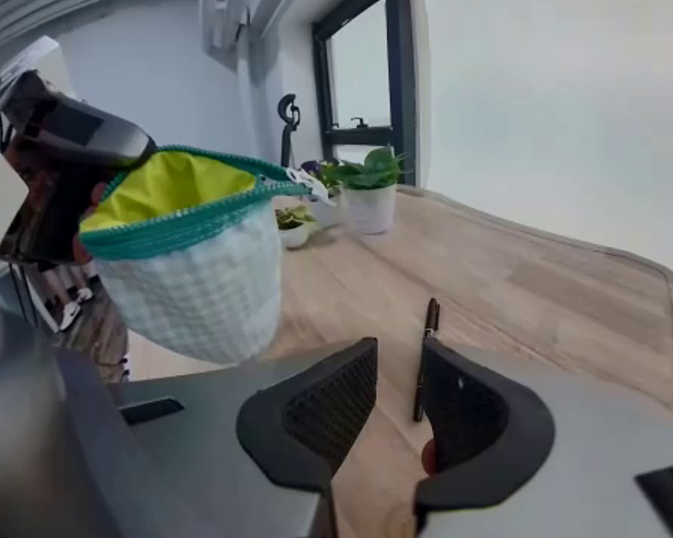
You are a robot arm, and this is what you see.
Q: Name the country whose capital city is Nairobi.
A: Kenya
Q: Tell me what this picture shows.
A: A gripper's dark jaws point towards a pen on a wooden table, while another gripper on the left holds up an open checked pouch with a yellow lining, and potted plants stand near a window.
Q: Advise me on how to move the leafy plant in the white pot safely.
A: Grip the pot firmly by its sides and keep it upright, so that the leaves aren't crushed and no soil spills.
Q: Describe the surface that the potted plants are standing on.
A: They stand on a light, wood-grained tabletop.
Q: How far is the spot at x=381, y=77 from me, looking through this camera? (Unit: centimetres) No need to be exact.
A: Roughly 94 centimetres from the viewpoint.
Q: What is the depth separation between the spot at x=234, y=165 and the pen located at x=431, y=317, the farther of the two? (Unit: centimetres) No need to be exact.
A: Estimated 11 centimetres.
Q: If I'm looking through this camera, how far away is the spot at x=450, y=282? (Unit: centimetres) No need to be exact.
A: Maybe 29 centimetres.
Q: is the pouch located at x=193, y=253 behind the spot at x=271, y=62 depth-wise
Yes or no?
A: no
